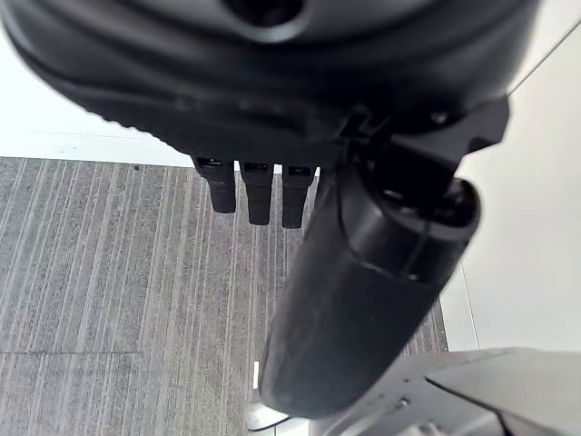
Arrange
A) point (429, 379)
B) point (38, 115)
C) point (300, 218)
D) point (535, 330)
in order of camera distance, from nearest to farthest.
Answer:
1. point (429, 379)
2. point (300, 218)
3. point (535, 330)
4. point (38, 115)

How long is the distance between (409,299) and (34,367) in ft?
2.377

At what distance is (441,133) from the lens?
0.182 ft

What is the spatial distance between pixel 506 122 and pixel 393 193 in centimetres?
2.9

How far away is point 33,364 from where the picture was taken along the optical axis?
50.0 centimetres

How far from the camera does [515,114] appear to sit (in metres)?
0.448

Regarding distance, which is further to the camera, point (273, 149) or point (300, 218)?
point (300, 218)

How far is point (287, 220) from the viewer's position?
0.130 metres

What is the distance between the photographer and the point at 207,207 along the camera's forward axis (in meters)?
0.648

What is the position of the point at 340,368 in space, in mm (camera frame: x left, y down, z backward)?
(-10, 38, -75)

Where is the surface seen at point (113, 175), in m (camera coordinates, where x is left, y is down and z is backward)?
(0.441, -0.123, -0.637)

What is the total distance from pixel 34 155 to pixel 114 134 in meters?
0.234

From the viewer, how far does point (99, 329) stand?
21.13 inches

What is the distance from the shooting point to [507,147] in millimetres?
463

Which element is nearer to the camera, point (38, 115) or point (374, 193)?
point (374, 193)

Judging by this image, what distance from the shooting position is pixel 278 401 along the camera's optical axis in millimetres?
91

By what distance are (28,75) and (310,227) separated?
23.14 inches

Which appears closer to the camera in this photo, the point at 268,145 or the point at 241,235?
the point at 268,145

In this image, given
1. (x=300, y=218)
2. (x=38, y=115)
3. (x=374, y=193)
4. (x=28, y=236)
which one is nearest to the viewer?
(x=374, y=193)

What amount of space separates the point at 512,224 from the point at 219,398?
603 mm

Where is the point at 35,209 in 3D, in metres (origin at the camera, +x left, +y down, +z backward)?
(0.578, -0.042, -0.587)

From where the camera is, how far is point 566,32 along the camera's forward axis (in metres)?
0.357

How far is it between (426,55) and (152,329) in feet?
2.107
